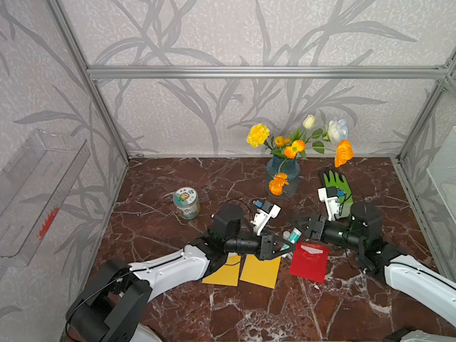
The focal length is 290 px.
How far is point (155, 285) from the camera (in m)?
0.490
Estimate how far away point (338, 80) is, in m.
1.019
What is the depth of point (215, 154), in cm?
127.1
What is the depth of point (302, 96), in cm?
106.3
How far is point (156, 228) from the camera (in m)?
1.020
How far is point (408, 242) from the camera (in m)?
0.984
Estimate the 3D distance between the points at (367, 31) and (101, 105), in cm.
92.4
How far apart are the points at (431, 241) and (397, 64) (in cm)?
62.1
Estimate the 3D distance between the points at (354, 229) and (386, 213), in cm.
47.4
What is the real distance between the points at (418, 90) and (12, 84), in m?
1.228
